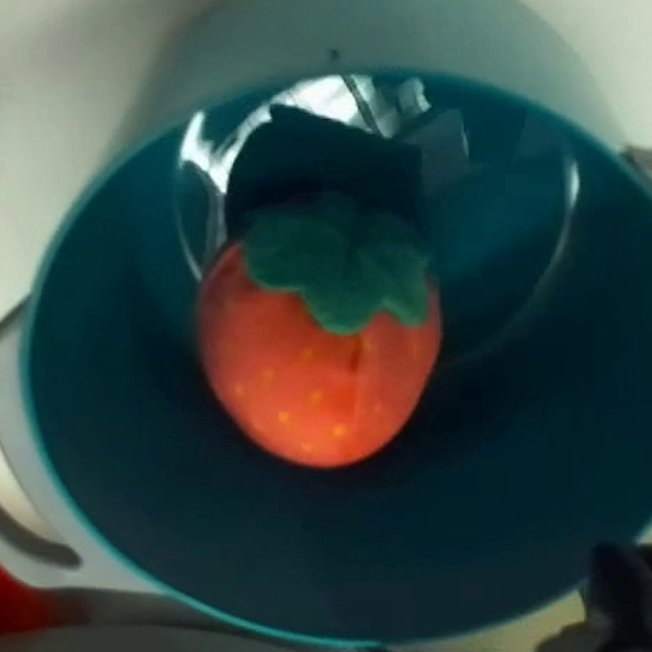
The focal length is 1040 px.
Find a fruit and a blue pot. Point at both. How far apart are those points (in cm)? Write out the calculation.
Fruit: at (320, 321), depth ≈ 19.5 cm
Blue pot: at (440, 531), depth ≈ 22.4 cm
Offset across the image ≈ 4.7 cm
Depth offset = 22.4 - 19.5 = 2.9 cm
Straight-line distance = √(offset across the image² + depth offset²) = √(4.7² + 2.9²) = 5.5 cm
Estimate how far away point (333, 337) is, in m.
0.196
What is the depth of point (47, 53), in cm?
20.7
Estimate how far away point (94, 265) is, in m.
0.182
